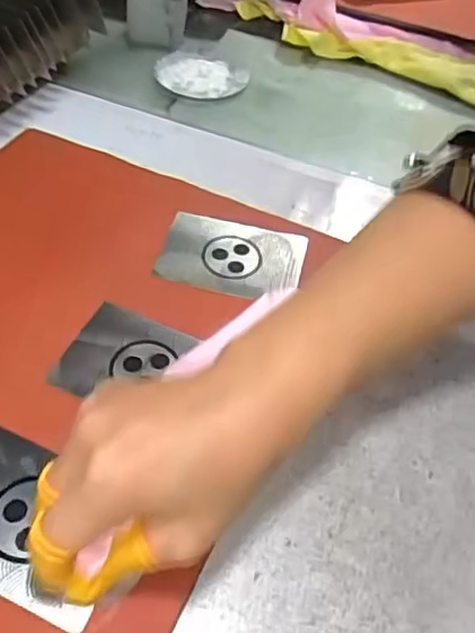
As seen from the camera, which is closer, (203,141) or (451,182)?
(451,182)

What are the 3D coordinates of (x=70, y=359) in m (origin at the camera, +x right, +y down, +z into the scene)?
(-0.091, 0.022, 0.353)

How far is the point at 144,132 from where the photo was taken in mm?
506

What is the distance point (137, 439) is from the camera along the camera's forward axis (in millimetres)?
248

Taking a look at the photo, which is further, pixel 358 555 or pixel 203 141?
pixel 203 141

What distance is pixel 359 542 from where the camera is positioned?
0.315 m

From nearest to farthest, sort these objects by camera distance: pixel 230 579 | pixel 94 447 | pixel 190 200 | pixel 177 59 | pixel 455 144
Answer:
pixel 94 447 → pixel 230 579 → pixel 455 144 → pixel 190 200 → pixel 177 59

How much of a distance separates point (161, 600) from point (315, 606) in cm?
6.6

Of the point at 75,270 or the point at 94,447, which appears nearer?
the point at 94,447

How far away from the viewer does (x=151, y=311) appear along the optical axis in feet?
1.241

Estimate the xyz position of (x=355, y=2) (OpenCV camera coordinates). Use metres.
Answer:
(0.120, -0.320, 0.639)

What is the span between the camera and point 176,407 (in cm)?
26.4

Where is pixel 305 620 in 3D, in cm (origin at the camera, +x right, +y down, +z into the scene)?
(2.7, 12.5, 29.1)

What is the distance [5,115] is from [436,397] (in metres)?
0.383

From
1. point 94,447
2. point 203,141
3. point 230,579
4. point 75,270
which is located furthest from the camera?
point 203,141

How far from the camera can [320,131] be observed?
21.30 inches

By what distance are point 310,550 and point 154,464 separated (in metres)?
0.104

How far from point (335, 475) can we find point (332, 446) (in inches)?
0.61

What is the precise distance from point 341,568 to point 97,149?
0.328 metres

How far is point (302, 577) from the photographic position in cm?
30.2

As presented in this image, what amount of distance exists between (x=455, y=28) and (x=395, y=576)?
0.565 meters

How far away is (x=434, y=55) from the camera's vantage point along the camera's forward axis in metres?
0.607

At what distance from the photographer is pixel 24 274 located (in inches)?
15.27
